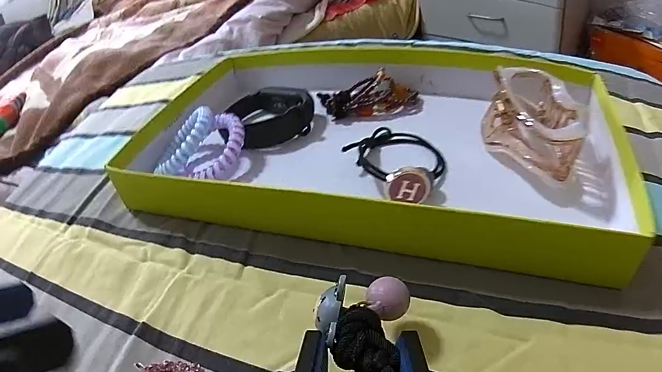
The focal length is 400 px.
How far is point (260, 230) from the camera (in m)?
0.187
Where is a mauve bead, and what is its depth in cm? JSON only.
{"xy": [386, 293], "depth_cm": 12.7}
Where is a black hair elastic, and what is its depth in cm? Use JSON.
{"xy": [411, 186], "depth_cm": 17.4}
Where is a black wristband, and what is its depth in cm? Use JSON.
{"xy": [290, 127], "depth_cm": 22.5}
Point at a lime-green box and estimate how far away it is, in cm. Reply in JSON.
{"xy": [598, 246], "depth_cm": 12.7}
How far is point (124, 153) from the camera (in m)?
0.207
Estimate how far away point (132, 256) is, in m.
0.188
